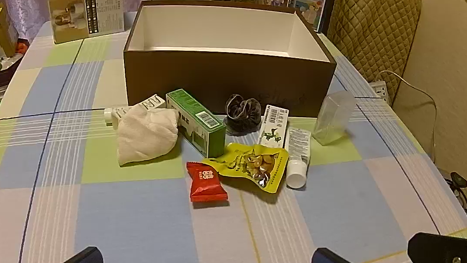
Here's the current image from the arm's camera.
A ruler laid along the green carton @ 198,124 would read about 126 mm.
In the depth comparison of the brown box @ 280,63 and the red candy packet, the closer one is the red candy packet.
